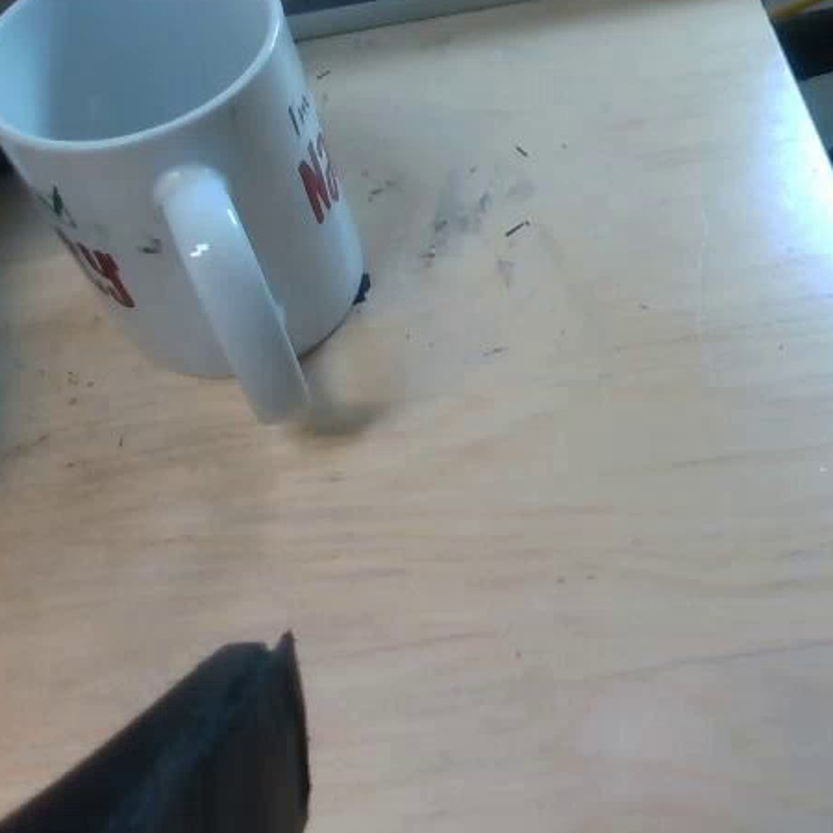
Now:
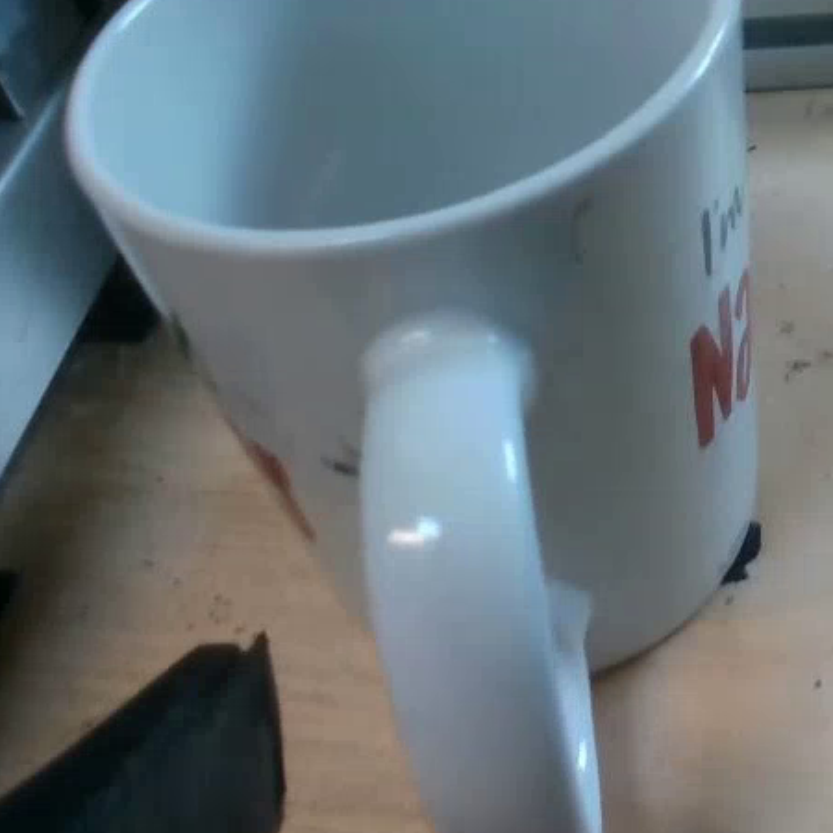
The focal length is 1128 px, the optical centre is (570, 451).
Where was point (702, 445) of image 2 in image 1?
[319, 222]
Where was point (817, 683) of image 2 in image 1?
[407, 336]
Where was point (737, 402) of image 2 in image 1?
[333, 201]
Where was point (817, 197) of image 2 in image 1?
[371, 96]
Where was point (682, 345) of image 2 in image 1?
[295, 171]
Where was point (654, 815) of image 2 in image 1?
[338, 409]
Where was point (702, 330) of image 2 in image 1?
[303, 163]
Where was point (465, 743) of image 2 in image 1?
[238, 325]
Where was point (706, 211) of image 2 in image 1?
[289, 107]
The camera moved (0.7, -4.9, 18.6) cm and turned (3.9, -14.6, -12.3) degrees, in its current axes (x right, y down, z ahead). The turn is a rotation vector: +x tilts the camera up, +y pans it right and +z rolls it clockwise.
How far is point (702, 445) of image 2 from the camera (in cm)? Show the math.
Match in image 1: (319, 222)
Lens distortion: small
Without the rotation = (319, 222) rotated by (-3.9, 14.6, 12.3) degrees = (654, 288)
Shift in y = 288 - 445 = -157 px
Pixels from centre = 288 - 451 = -163 px
Depth = (focal length × move down - pixels from centre × move ahead) / shift = (1128 × (-4.9) - (-163) × 18.6) / (-157) = (-5527.2 - (-3031.8)) / (-157) = -2495.4 / (-157) = 15.9 cm
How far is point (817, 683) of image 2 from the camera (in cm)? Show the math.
Match in image 1: (407, 336)
Lens distortion: small
Without the rotation = (407, 336) rotated by (-3.9, 14.6, 12.3) degrees = (714, 412)
Shift in y = 412 - 683 = -271 px
Pixels from centre = 412 - 451 = -39 px
Depth = (focal length × move down - pixels from centre × move ahead) / shift = (1128 × (-4.9) - (-39) × 18.6) / (-271) = (-5527.2 - (-725.4)) / (-271) = -4801.8 / (-271) = 17.7 cm
